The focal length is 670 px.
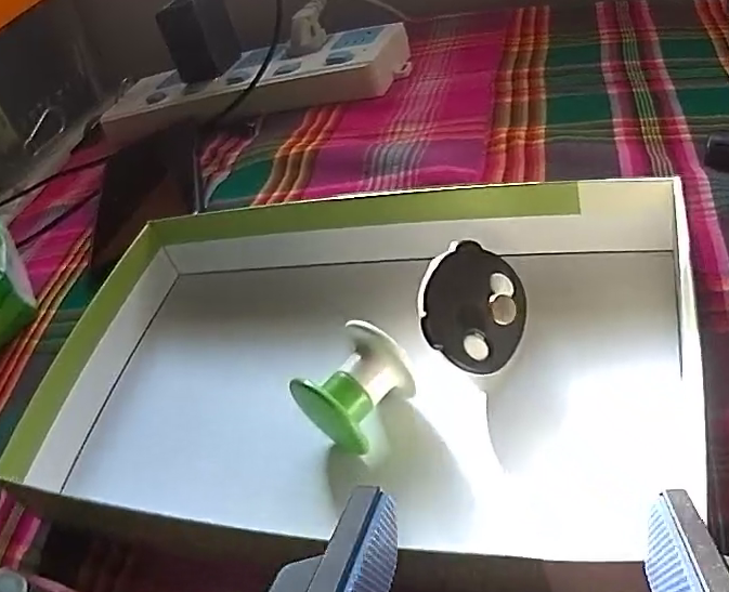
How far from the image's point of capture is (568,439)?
19.9 centimetres

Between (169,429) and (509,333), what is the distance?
140mm

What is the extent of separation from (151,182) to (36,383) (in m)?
0.156

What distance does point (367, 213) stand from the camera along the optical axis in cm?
27.4

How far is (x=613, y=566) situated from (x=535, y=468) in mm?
61

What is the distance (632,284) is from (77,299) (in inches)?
11.67

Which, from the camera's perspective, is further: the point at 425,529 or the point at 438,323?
the point at 438,323

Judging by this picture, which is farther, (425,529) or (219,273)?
(219,273)

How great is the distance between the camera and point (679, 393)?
19.6 centimetres

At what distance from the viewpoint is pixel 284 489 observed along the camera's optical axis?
221 mm

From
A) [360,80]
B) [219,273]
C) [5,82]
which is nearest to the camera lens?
[219,273]

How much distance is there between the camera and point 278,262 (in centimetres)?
30.8

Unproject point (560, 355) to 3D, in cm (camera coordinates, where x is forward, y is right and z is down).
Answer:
(22.4, 6.8, 2.1)

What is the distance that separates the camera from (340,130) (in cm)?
40.3

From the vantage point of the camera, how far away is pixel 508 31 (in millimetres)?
461

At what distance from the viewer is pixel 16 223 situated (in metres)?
0.486

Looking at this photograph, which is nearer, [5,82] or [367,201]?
[367,201]

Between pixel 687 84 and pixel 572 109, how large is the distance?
0.240 feet

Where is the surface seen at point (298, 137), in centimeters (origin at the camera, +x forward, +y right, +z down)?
(41.1, -4.4, -9.8)

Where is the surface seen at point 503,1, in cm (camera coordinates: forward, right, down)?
(52.0, 10.7, -25.2)

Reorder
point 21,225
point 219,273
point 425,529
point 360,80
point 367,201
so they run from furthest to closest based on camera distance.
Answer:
point 21,225
point 360,80
point 219,273
point 367,201
point 425,529

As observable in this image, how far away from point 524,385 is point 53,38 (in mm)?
604

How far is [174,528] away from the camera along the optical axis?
0.618ft
